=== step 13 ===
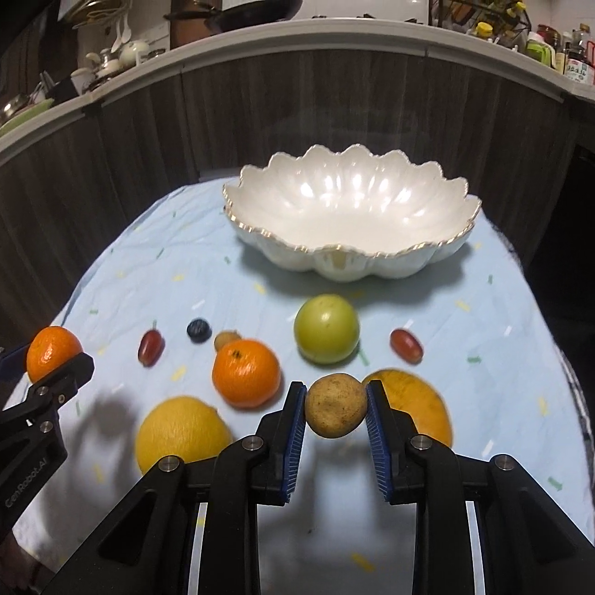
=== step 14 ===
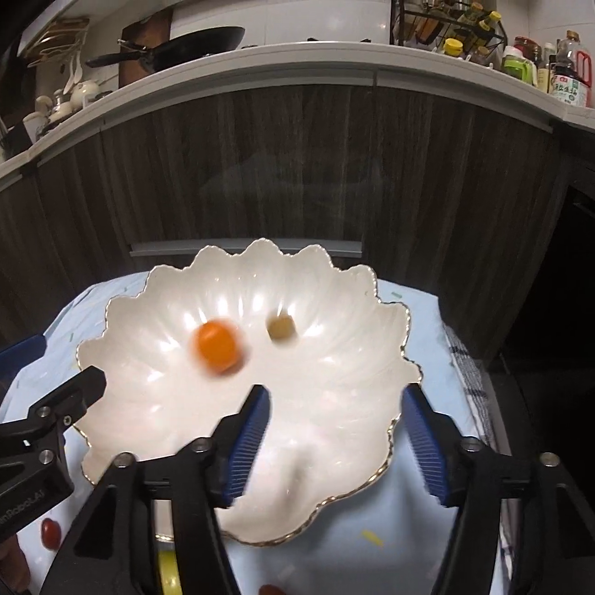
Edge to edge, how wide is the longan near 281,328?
29 mm
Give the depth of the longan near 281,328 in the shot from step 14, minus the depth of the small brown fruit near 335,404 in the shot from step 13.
180 mm
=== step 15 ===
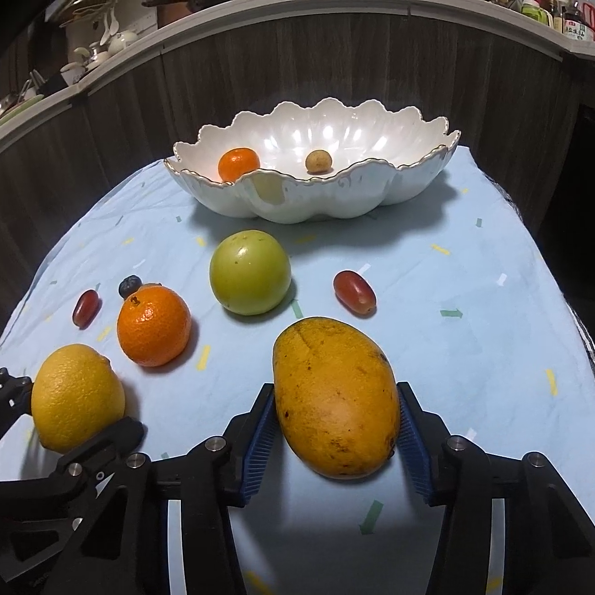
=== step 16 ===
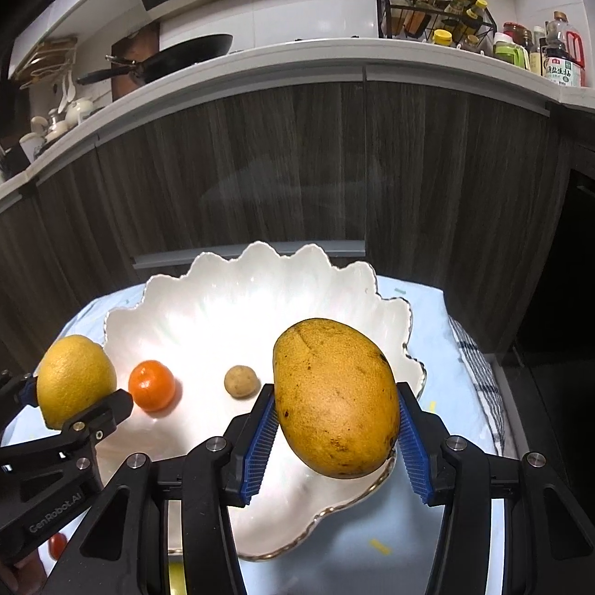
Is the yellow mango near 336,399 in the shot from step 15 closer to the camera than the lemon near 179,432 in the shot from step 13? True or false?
true
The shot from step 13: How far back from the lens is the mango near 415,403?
152 mm
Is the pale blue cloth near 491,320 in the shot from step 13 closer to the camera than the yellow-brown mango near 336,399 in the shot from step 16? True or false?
false
